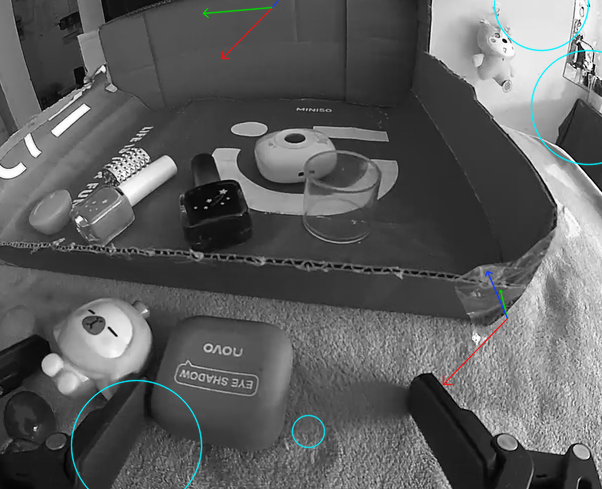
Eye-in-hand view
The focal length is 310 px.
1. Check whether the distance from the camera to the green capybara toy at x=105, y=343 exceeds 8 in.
No
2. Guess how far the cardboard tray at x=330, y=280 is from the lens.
4.1 in
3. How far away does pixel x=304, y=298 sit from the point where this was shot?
5.1 in
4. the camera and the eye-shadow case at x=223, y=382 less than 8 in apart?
Yes
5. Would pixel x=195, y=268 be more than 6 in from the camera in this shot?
No
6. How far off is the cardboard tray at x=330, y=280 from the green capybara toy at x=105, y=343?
3.3 in
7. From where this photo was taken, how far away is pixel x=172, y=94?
12.4 in
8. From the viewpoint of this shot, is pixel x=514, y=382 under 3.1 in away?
No
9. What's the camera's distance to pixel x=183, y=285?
5.3 in
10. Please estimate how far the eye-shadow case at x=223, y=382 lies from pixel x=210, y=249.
3.0 in
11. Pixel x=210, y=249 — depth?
6.0 in
